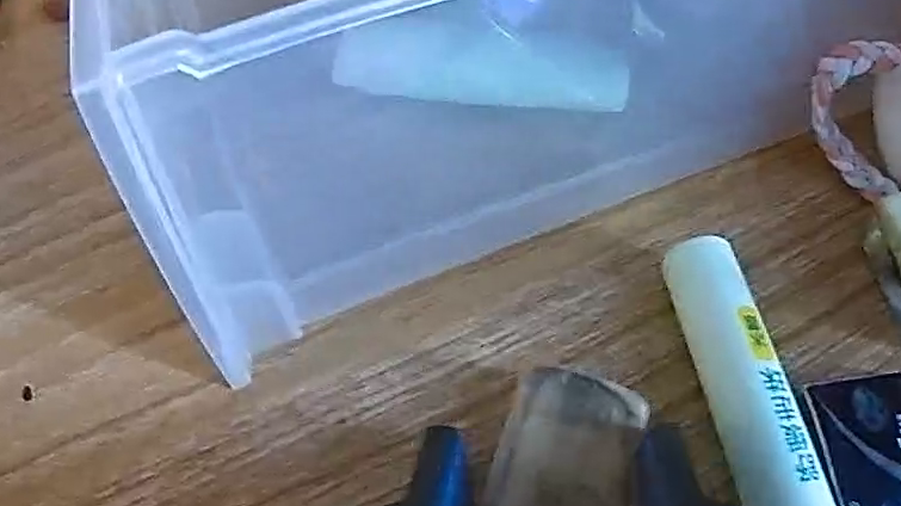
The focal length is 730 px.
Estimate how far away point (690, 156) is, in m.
0.166
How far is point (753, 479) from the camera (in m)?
0.120
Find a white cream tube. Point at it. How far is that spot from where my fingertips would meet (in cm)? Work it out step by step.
Where the fingertips would meet: pixel (555, 455), depth ≈ 13.1 cm
White cream tube: pixel (745, 384), depth ≈ 12.8 cm
Forward = object depth − fingertip depth = 12.8 − 13.1 = -0.3 cm
Right of the fingertips ≈ 3.4 cm
Down from the fingertips ≈ -1.3 cm
Total distance = √(forward² + right² + down²) = √((-0.3)² + 3.4² + (-1.3)²) = 3.7 cm
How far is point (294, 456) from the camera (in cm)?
12.6
